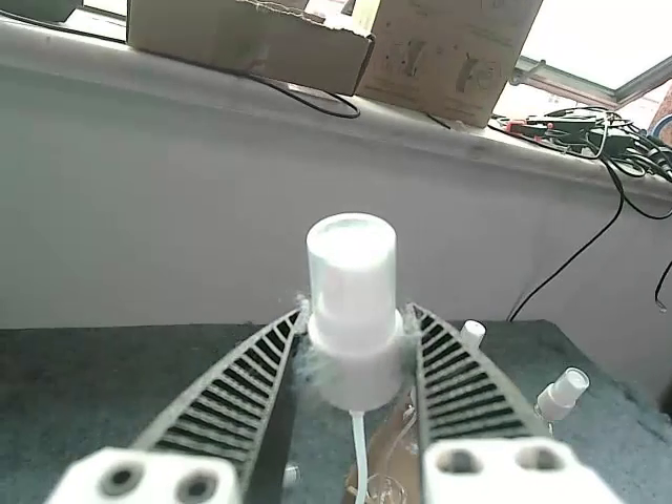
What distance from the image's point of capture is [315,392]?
120 mm

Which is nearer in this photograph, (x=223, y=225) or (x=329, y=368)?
(x=329, y=368)

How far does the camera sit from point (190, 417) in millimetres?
93

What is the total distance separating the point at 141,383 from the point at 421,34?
1.417 feet

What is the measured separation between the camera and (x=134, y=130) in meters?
0.404

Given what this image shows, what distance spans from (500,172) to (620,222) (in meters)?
0.263

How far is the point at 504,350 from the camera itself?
2.236ft

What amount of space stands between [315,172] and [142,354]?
253 millimetres

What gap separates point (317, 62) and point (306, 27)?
0.031 metres

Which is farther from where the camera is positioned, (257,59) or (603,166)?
(603,166)

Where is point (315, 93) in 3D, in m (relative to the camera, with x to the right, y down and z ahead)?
(-0.020, -0.149, 0.441)

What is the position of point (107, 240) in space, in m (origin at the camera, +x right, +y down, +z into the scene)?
(-0.216, -0.012, 0.446)

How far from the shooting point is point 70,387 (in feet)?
1.361

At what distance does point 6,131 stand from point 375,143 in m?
0.324

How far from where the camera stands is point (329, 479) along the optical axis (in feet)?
1.319

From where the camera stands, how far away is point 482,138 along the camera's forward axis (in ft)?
1.774

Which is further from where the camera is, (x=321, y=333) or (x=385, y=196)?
(x=385, y=196)

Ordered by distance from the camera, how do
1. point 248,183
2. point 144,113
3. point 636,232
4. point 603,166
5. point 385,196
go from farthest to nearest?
point 636,232 > point 603,166 > point 385,196 > point 248,183 > point 144,113

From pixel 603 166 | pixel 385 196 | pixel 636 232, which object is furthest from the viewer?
pixel 636 232

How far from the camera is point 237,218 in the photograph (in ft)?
1.578

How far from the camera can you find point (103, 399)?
0.413 m

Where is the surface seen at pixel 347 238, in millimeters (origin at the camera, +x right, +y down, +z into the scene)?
(2, -3, 105)

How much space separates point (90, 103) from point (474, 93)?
0.390m
